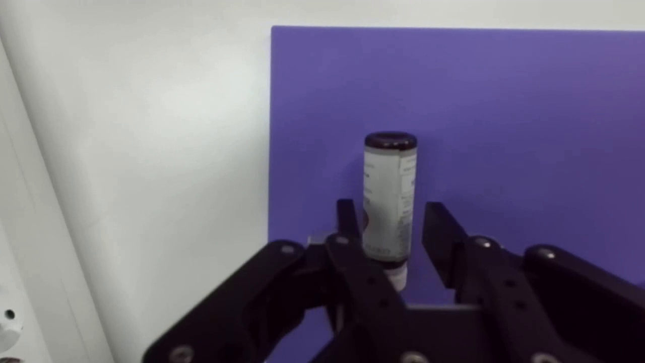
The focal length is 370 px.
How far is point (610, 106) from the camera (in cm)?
18.8
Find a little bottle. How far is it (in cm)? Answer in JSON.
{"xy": [387, 201], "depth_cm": 17.1}
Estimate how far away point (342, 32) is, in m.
0.190
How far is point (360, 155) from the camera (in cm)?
19.8
